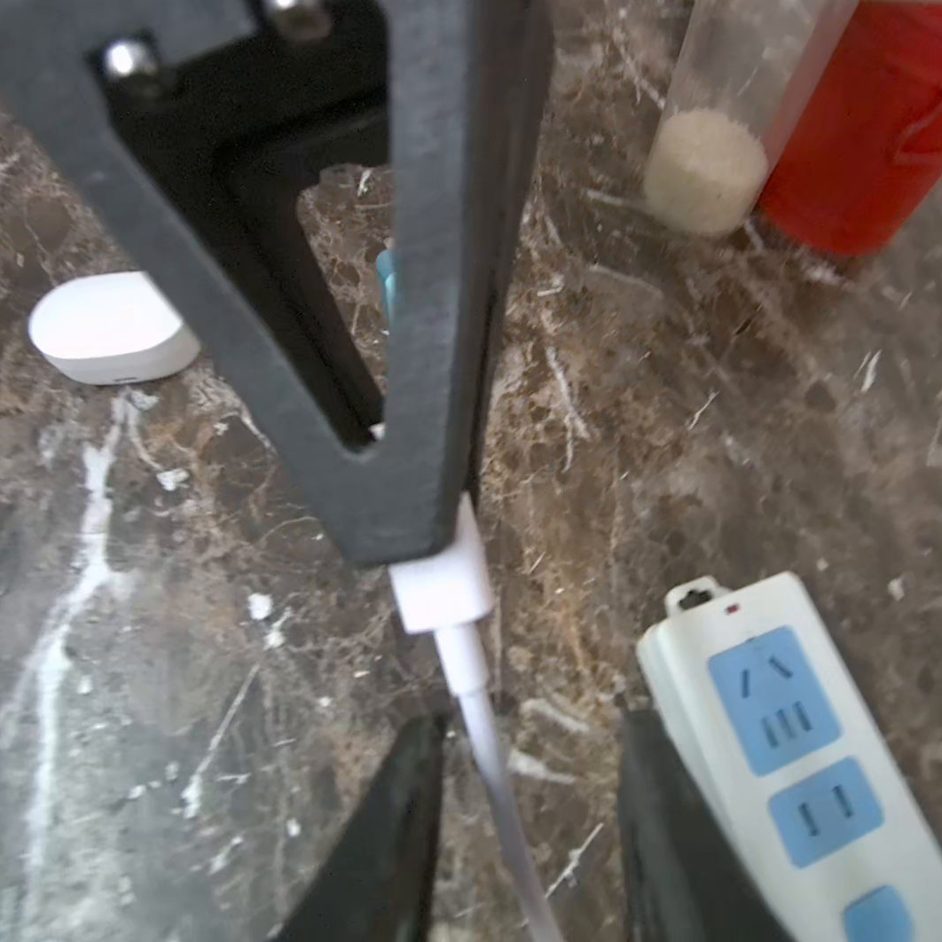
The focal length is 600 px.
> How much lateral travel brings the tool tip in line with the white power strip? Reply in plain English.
7.4 centimetres right, approximately.
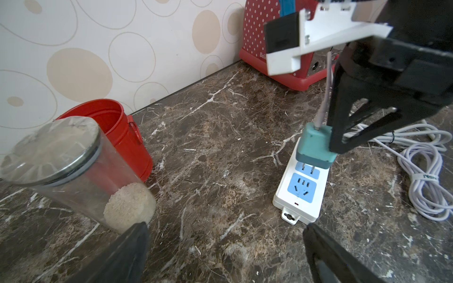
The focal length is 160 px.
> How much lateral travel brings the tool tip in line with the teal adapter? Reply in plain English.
11.1 centimetres right, approximately.
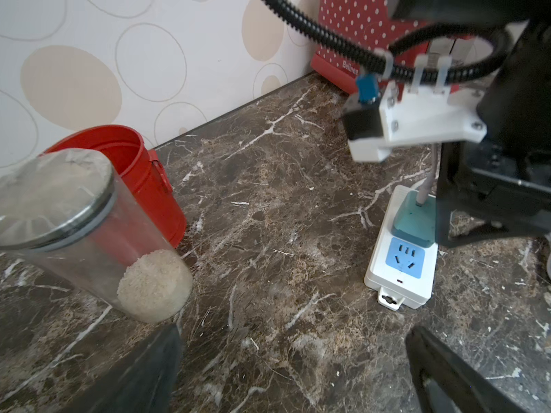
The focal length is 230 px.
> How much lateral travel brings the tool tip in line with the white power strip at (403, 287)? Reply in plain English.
10.6 centimetres right, approximately.
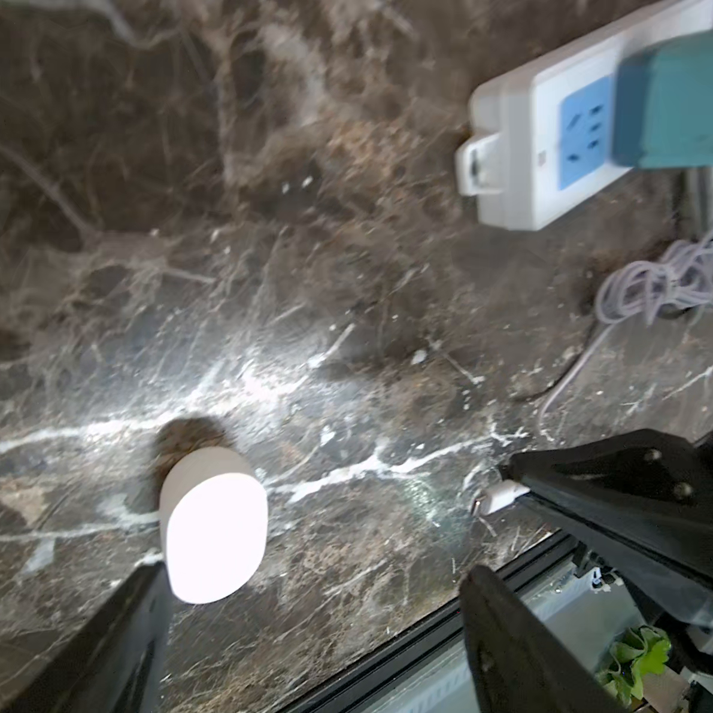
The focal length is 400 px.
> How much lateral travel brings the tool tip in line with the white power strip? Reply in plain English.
9.0 centimetres right, approximately.
